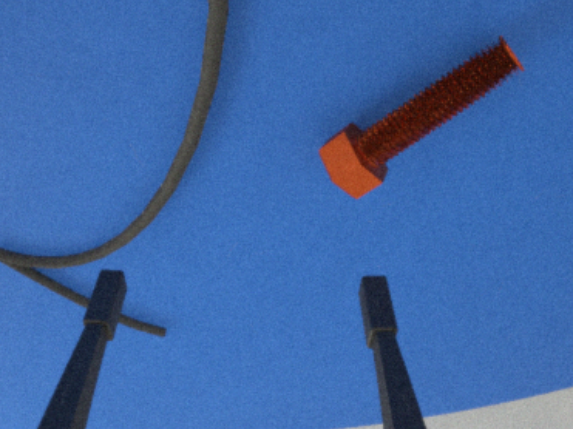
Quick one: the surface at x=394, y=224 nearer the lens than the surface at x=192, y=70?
no

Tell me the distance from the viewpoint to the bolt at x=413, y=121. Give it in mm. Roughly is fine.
About 181mm from the camera.

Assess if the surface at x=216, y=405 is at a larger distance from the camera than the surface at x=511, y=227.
yes

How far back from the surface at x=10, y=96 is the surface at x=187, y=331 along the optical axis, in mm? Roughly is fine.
I'd say 153mm.

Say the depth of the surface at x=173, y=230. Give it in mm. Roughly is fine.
Close to 255mm.

